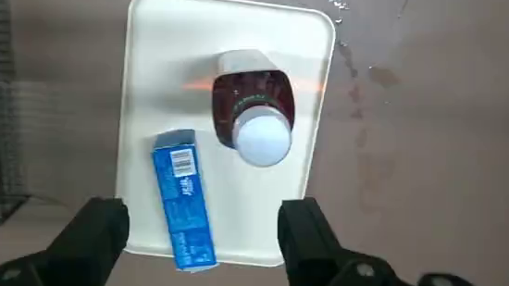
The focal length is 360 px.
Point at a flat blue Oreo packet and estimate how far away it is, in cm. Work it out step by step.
Position in the image: (184, 197)
Edge pixels: (171, 132), (195, 269)
Size in pixels = sqrt((195 - 171)^2 + (269 - 132)^2) = 139 px
Actual size ≈ 18.6 cm
Depth = focal length * actual size / size in pixels = 360 * 18.6 / 139 = 48.2 cm
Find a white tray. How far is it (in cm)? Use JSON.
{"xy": [302, 31], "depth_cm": 46.6}
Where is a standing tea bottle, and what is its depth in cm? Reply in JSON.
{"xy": [253, 110], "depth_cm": 24.8}
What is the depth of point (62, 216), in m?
0.519
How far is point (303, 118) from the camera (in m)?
0.493
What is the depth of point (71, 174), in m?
0.505
